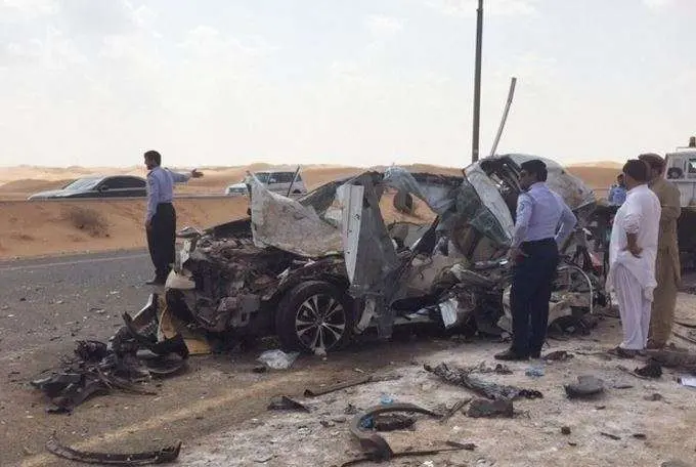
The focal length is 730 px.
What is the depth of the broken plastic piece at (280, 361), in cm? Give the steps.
Endpoints: (258, 357), (294, 363)
Real size: about 33.5 cm
Size in the image = sqrt((294 - 258)^2 + (363 - 357)^2) = 36 px
Depth = focal length * real size / size in the image = 730 * 33.5 / 36 = 679.3 cm
